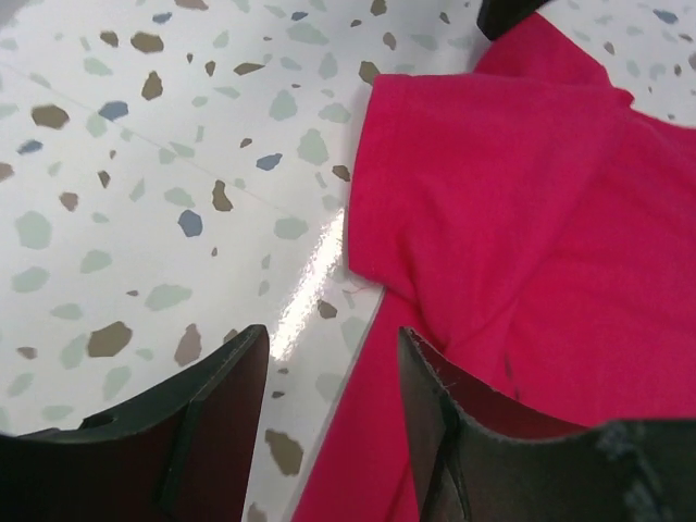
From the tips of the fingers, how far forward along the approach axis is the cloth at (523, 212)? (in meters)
about 0.11 m

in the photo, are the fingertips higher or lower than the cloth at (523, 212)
lower

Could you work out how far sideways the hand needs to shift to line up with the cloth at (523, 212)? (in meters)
right 0.11 m

